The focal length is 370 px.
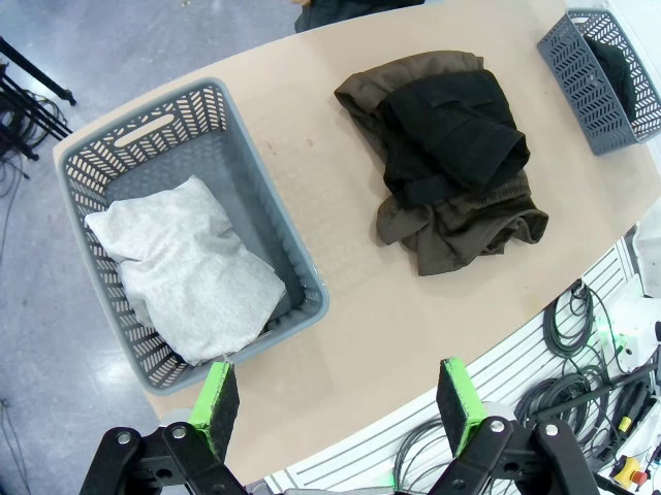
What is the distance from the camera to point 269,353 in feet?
1.613

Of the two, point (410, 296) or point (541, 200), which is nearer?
point (410, 296)

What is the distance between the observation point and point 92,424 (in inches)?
46.91

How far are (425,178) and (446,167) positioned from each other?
1.25 inches

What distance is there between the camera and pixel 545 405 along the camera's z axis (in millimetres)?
673

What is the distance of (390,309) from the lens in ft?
1.720

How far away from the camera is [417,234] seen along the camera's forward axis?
1.686 feet

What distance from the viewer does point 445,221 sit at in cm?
51.1

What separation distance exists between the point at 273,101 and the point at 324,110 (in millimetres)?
79

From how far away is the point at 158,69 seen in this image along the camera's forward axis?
1.368 metres

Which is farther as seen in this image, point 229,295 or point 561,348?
point 561,348

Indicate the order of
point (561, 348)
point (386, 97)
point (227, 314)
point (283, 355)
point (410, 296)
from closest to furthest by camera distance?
point (227, 314) → point (386, 97) → point (283, 355) → point (410, 296) → point (561, 348)

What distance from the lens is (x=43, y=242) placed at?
1.223 metres

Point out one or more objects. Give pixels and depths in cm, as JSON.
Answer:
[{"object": "black garment", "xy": [452, 131], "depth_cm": 43.2}]

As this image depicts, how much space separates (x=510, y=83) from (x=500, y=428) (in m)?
0.698

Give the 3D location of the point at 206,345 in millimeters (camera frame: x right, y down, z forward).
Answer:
(-134, 105, 384)

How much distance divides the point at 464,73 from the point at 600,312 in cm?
68.9

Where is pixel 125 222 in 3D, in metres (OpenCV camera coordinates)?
(-0.229, -0.031, 0.377)
